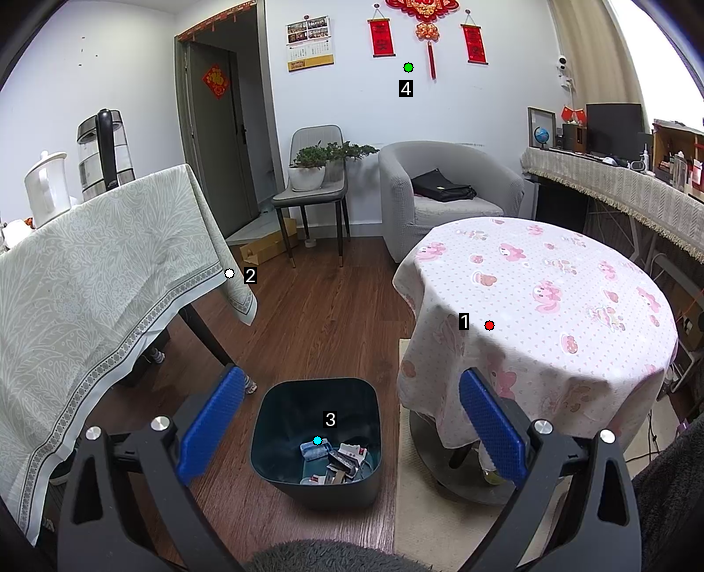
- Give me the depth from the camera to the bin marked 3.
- 61.2 centimetres.
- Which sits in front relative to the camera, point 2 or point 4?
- Point 2.
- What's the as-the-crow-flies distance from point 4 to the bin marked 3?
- 199.2 centimetres.
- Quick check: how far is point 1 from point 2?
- 56.4 centimetres.
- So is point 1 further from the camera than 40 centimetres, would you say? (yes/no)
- No.
